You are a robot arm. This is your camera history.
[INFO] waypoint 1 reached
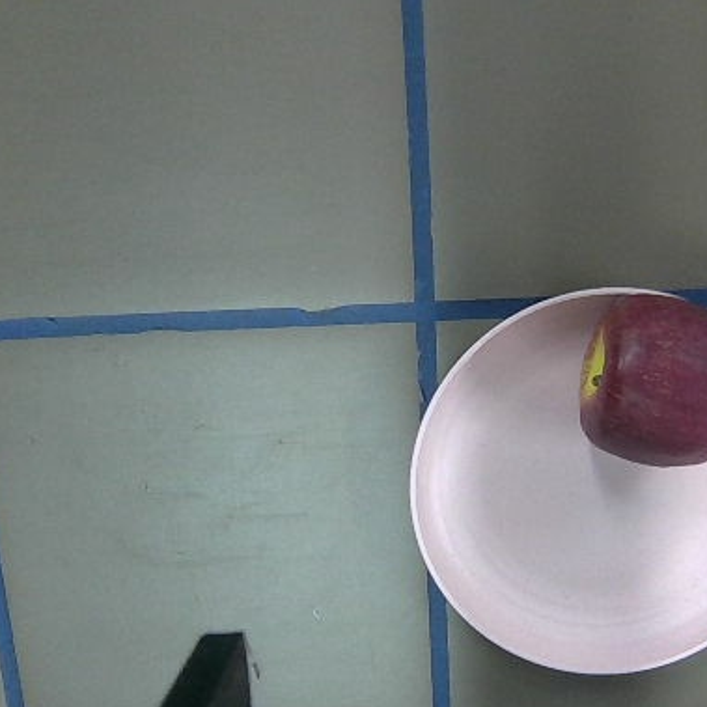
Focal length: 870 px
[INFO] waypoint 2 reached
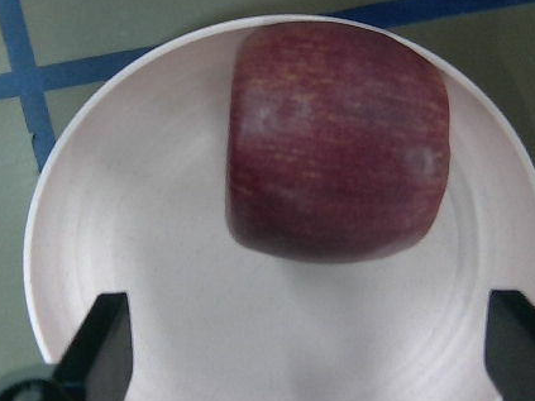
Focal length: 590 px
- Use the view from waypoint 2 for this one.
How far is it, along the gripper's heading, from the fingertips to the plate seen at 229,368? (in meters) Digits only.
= 0.086
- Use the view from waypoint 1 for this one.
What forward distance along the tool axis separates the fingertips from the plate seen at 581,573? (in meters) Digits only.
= 0.295
